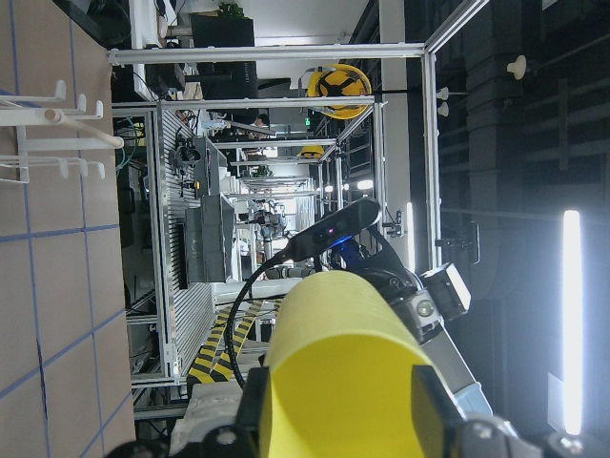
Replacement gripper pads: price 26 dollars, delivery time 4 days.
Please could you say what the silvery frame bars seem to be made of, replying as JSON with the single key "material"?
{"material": "metal"}

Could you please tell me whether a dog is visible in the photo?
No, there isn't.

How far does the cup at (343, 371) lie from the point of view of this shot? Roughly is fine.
18 centimeters

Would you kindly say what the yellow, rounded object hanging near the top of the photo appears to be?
It appears to be a yellow safety helmet.

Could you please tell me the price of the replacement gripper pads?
The replacement gripper pads cost 26 dollars.

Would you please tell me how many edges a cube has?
12 edges

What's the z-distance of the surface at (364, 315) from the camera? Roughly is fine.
20 centimeters

